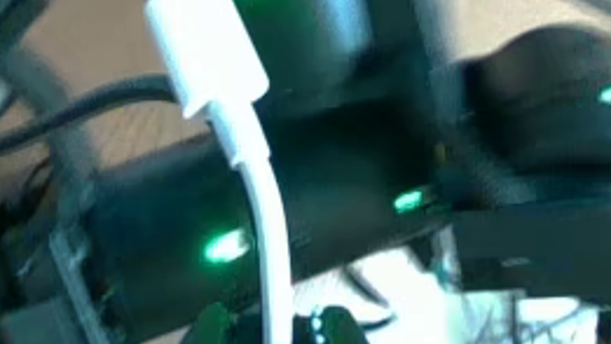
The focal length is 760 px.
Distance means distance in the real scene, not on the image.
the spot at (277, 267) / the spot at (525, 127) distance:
0.126 m
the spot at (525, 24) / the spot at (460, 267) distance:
0.659 m
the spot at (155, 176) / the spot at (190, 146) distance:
0.015 m
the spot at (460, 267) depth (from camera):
0.214 m
